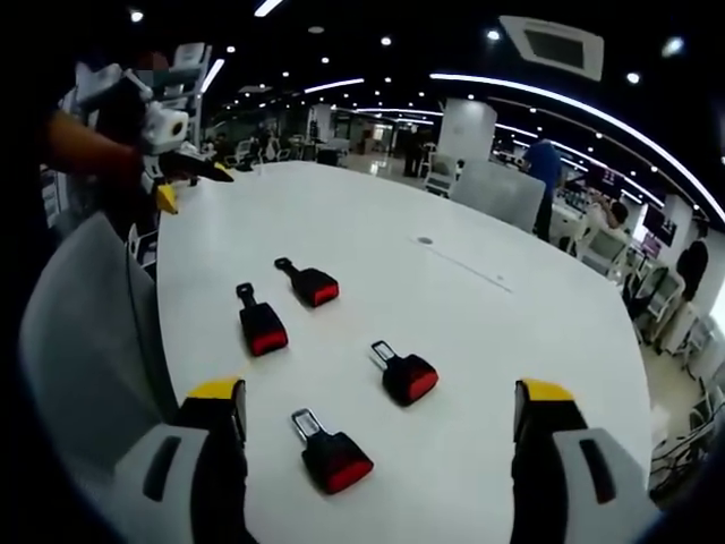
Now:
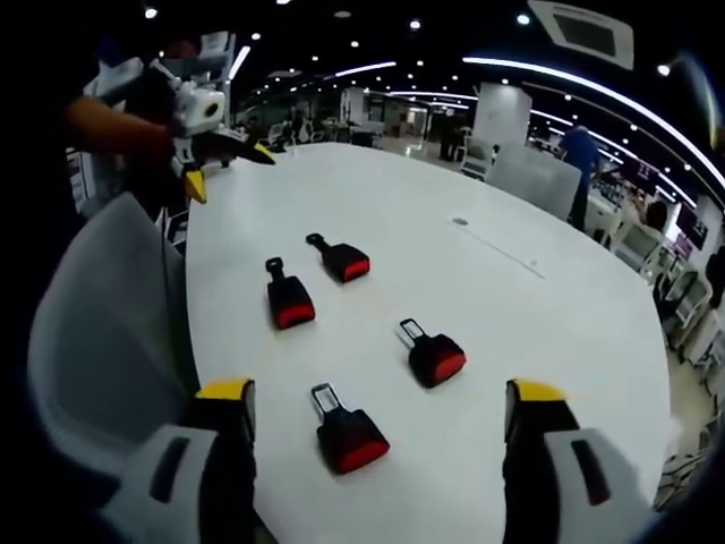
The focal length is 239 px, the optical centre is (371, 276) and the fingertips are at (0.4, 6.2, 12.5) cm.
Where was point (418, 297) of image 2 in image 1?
[387, 318]
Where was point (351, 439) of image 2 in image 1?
[335, 461]
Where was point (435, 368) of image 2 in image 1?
[409, 388]
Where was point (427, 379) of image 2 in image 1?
[402, 398]
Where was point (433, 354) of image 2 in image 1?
[406, 374]
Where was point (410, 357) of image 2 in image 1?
[384, 378]
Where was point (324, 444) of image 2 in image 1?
[310, 467]
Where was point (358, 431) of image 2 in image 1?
[341, 452]
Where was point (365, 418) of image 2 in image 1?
[347, 440]
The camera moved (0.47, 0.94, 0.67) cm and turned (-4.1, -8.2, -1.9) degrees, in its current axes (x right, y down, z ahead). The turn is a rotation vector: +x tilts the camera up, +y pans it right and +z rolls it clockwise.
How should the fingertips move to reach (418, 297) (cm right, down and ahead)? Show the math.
Same point in image 1: (387, 318)
Lens distortion: small
With the camera's turn undone = (387, 318) rotated by (4.1, 8.2, 1.9) degrees = (420, 302)
Disparity in y = 302 − 297 = 5 px, too small to triangulate
Depth by eye ≈ 33.8 cm
Right of the camera = (x − centre x) × depth ÷ focal length = (418 − 371) × 33.8 ÷ 239 = 6.6 cm
Down from the camera = (y − centre y) × depth ÷ focal length = (297 − 276) × 33.8 ÷ 239 = 3.0 cm
Offset = (right, down, depth) − fingertips = (6.6, 3.0, 33.8) − (0.4, 6.2, 12.5) = (6.2, -3.2, 21.3) cm
Would closing now pinch that exact spot? no
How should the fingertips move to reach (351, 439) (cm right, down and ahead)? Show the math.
Same point in image 1: (335, 461)
Lens distortion: too large to triangulate
Depth by eye ≈ 15.8 cm
Right of the camera ≈ -1.6 cm
Down from the camera ≈ 13.0 cm
Offset = (right, down, depth) − fingertips = (-1.6, 13.0, 15.8) − (0.4, 6.2, 12.5) = (-2.0, 6.8, 3.3) cm
Would closing now pinch that exact spot? no
